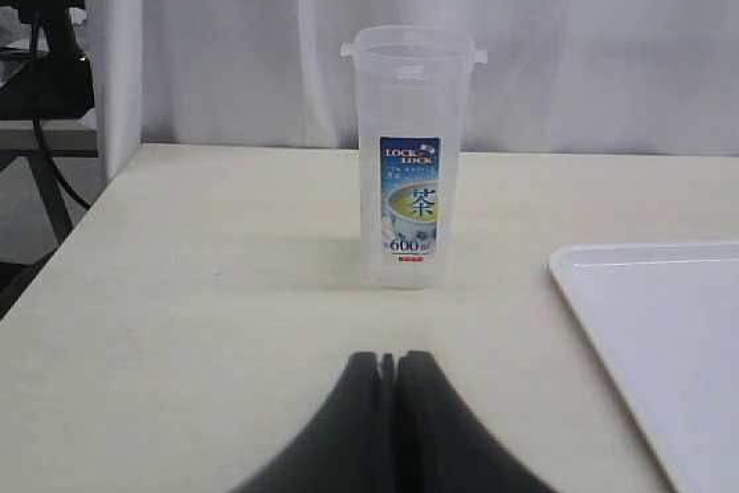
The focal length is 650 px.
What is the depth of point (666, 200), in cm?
60.2
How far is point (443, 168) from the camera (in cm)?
42.0
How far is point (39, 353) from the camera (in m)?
0.40
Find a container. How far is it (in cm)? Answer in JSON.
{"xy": [412, 69], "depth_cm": 38.0}
